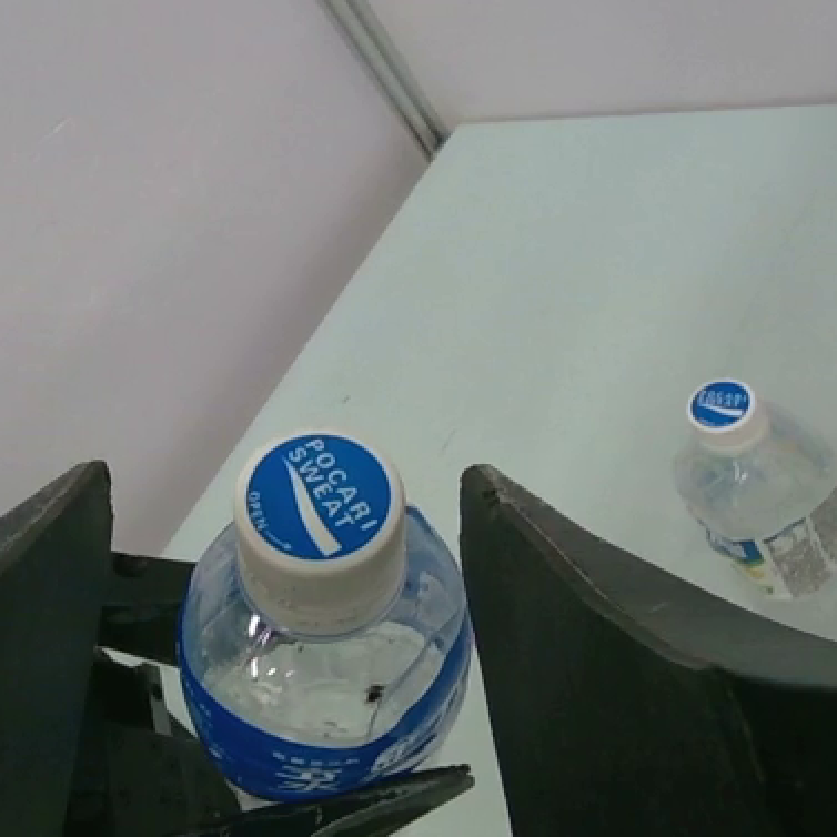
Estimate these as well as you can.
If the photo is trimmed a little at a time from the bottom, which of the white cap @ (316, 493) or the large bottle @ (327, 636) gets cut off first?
the large bottle
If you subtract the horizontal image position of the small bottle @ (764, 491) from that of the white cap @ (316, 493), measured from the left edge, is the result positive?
no
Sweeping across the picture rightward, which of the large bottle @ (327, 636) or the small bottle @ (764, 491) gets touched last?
the small bottle
